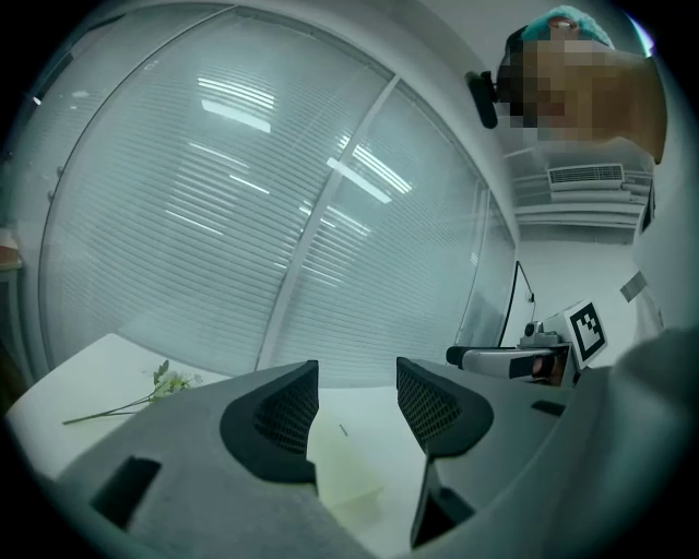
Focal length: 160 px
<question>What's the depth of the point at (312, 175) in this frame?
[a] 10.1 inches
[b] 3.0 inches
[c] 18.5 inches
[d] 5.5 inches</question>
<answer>c</answer>
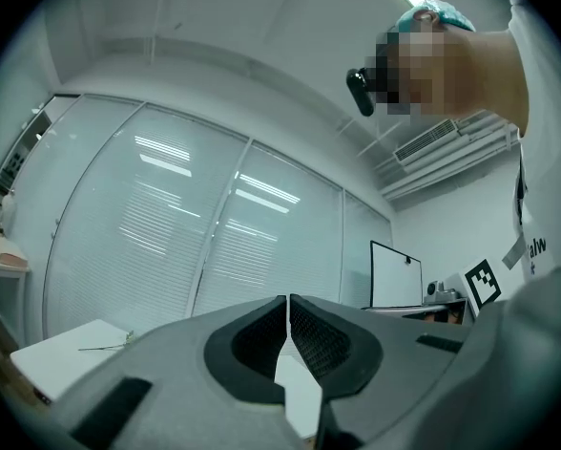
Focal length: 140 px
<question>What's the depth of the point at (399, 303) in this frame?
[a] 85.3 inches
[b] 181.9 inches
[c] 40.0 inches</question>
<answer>c</answer>
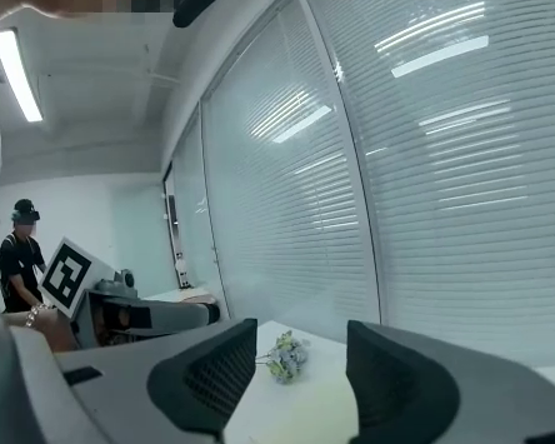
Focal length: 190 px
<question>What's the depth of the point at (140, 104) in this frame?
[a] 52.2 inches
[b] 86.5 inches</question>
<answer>b</answer>
